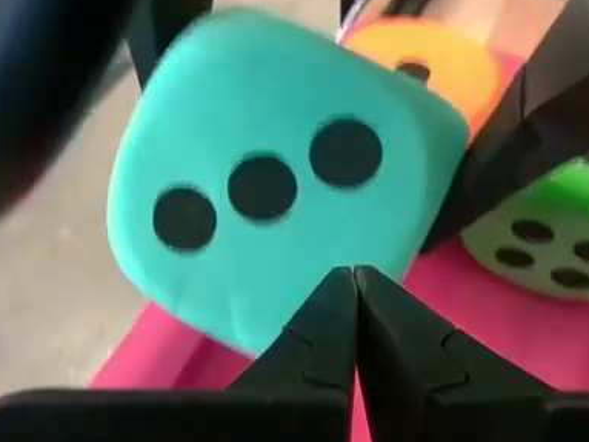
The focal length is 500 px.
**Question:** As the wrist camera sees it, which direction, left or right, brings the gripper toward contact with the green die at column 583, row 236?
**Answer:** Right

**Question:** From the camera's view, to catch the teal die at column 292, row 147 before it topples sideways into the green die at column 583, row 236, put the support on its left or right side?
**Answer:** Right

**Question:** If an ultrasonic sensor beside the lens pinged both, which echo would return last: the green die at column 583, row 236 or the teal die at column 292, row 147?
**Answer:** The green die

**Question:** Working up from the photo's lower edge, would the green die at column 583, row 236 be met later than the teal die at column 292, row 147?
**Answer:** No

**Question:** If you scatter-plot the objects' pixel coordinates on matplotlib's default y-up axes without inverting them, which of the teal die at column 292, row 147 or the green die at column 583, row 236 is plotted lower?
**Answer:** The teal die

